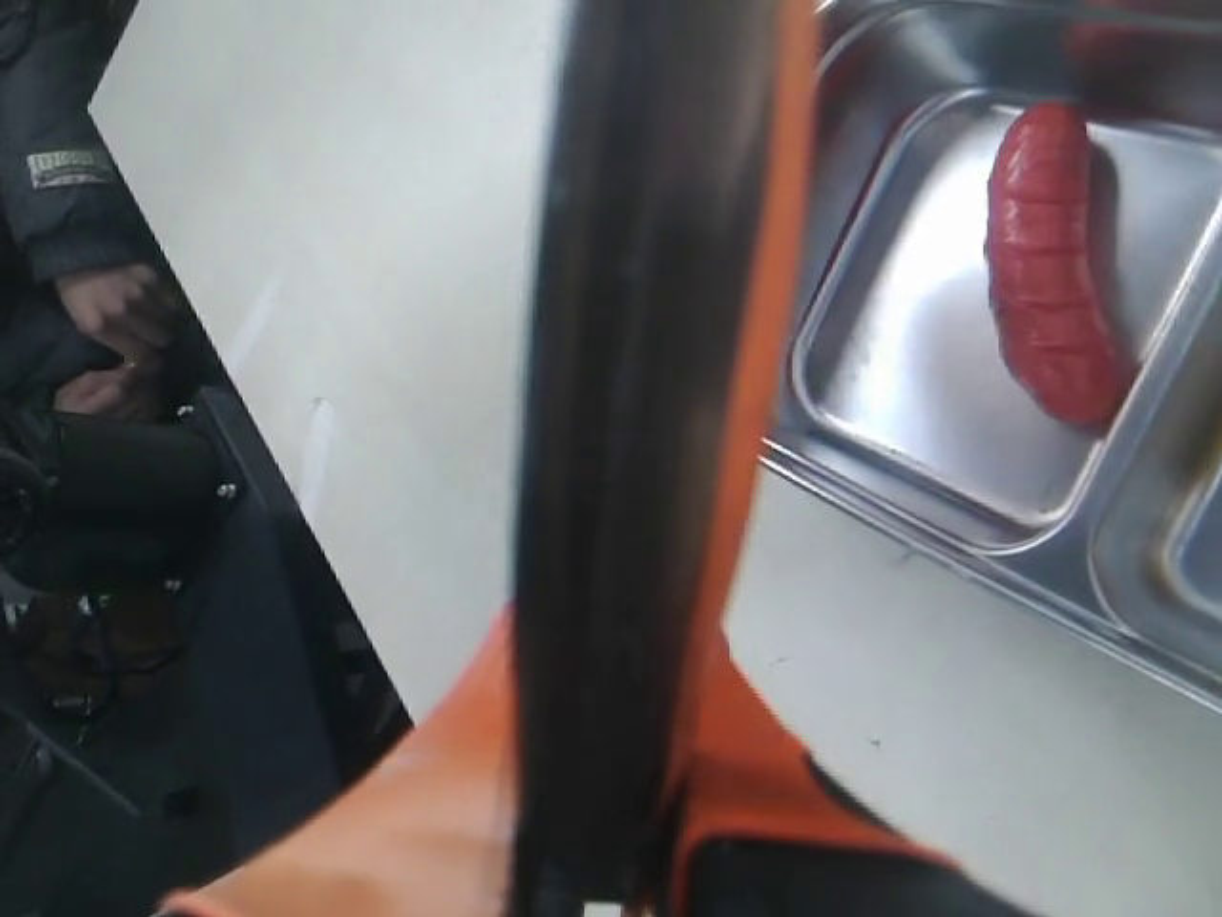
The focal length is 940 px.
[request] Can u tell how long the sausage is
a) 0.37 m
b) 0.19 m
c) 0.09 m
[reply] c
